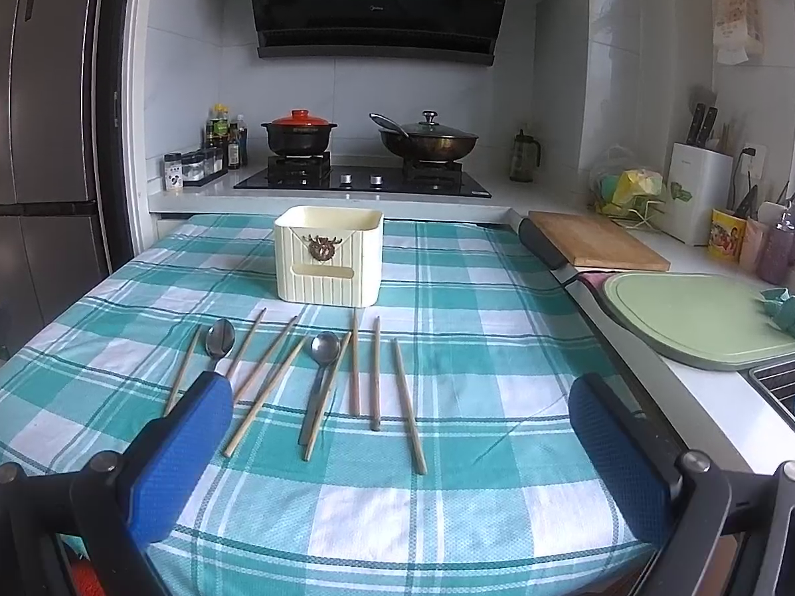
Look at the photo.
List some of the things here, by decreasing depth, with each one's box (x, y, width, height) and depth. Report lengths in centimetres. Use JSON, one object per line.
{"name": "black gas stove", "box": [235, 152, 256, 46], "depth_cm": 127.6}
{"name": "wooden cutting board", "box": [529, 211, 140, 60], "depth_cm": 75.4}
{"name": "cream plastic basket", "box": [274, 206, 110, 101], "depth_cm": 59.9}
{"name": "metal spoon", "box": [299, 332, 42, 113], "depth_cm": 49.5}
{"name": "metal spoon", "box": [204, 318, 32, 43], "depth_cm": 48.9}

